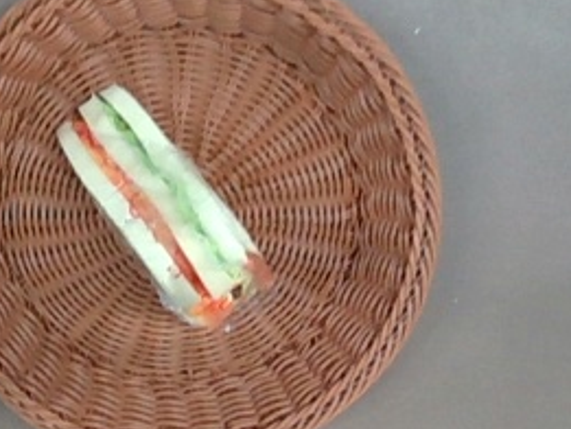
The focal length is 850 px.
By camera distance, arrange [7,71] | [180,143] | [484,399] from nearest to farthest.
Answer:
[7,71], [180,143], [484,399]

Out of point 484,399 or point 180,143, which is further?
point 484,399

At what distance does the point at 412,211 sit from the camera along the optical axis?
491 millimetres

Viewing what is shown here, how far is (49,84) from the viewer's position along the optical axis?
1.618ft

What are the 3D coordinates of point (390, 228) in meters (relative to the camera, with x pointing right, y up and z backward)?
(0.060, -0.009, -0.508)

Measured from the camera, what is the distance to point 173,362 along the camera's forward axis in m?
0.532

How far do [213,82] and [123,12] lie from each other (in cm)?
6.5

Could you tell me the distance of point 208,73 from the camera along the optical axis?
1.645 feet

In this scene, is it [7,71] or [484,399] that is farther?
[484,399]

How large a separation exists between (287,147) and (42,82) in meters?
0.149

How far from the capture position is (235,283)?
413 millimetres

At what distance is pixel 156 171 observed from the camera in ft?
1.463

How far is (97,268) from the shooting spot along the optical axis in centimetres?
51.4

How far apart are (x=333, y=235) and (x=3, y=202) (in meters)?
0.203

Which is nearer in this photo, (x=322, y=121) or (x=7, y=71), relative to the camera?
(x=7, y=71)

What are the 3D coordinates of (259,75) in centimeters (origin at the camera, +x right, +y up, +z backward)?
(-1.7, 8.0, -50.5)

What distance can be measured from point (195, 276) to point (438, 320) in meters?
0.210

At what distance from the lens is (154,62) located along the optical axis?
1.634 ft

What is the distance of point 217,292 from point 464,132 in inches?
8.34

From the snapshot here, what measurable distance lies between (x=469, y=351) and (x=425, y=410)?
0.161 feet

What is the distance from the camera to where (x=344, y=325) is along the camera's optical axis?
1.710ft

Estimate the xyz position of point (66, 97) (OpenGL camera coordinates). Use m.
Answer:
(-0.130, 0.069, -0.497)

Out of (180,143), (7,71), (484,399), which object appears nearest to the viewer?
(7,71)
